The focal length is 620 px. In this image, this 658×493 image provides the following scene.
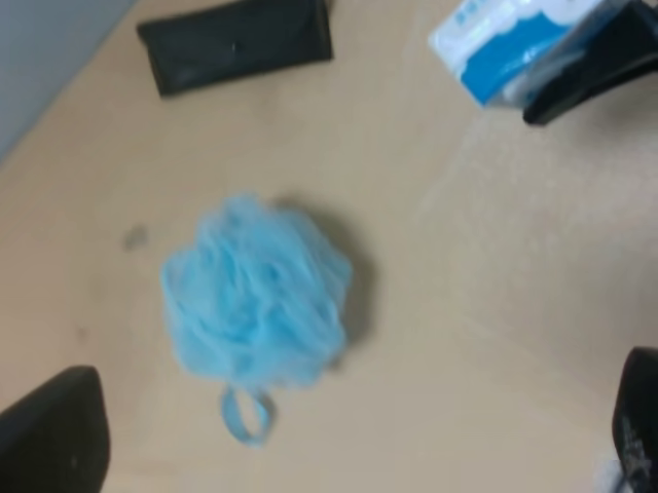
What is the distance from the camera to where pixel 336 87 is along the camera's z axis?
1.879 feet

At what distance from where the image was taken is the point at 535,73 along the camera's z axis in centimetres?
27.5

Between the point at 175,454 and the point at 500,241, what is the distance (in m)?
0.312

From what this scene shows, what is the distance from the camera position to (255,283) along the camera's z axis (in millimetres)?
413

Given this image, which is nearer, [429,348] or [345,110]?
[429,348]

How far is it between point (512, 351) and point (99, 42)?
47.0 cm

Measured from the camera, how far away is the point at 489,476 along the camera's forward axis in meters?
0.468

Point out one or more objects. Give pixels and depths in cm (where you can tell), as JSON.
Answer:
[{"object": "black glasses case", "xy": [238, 43]}, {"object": "puff", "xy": [258, 293], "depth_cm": 41.2}]

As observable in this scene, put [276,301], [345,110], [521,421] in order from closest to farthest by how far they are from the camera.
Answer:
[276,301] → [521,421] → [345,110]

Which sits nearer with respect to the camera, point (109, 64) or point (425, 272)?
point (425, 272)

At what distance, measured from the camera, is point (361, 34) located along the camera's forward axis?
0.585m

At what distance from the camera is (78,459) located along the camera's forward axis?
111 millimetres

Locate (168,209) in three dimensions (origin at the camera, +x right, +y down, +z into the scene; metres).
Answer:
(-0.147, -0.037, 0.553)

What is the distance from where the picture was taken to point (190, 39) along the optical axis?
1.890ft

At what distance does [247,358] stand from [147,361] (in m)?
0.132

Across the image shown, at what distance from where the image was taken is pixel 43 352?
52.7cm

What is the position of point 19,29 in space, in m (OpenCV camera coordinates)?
(-0.261, -0.183, 0.519)

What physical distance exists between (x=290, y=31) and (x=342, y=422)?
1.139 feet
